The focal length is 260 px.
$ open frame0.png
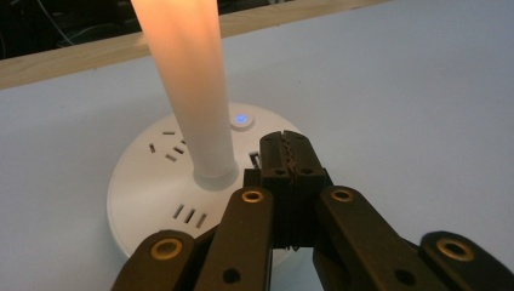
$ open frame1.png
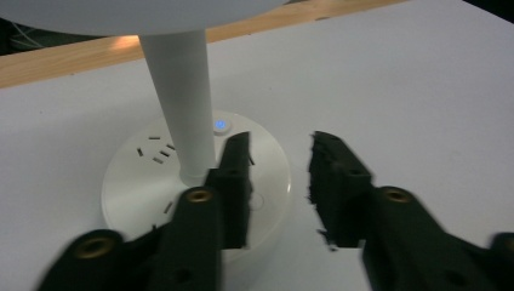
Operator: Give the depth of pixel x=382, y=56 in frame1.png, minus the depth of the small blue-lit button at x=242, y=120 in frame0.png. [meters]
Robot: 0.155 m
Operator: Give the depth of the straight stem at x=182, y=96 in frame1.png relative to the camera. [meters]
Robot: 0.105 m
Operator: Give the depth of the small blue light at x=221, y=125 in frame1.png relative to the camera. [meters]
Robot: 0.188 m
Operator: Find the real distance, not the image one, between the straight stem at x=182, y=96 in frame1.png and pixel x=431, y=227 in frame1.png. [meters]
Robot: 0.092 m
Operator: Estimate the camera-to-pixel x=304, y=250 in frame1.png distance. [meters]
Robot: 0.168 m
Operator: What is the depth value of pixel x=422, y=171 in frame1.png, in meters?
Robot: 0.215 m
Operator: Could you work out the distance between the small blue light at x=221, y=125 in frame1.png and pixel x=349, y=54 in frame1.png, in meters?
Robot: 0.211 m
